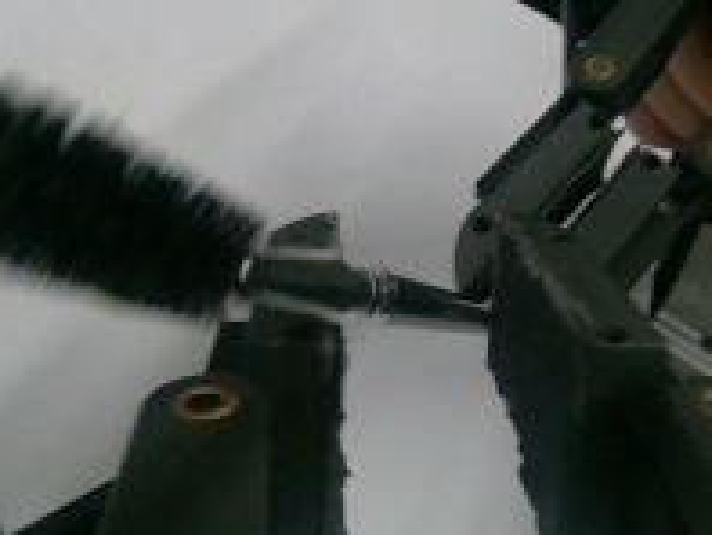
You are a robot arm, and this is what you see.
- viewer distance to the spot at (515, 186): 14.2 centimeters
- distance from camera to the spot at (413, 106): 37.4 centimeters
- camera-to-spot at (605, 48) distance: 14.2 centimeters
